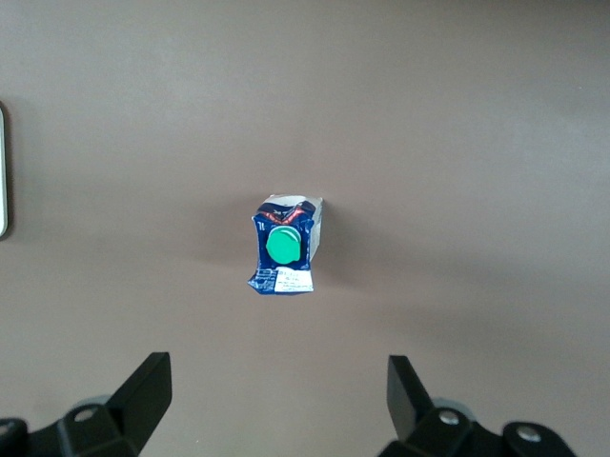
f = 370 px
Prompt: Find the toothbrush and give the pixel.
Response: can't see any toothbrush

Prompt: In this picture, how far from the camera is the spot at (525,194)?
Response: about 50.5 centimeters

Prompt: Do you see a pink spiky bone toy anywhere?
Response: no

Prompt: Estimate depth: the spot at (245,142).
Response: about 51.7 centimeters

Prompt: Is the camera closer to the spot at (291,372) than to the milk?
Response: no

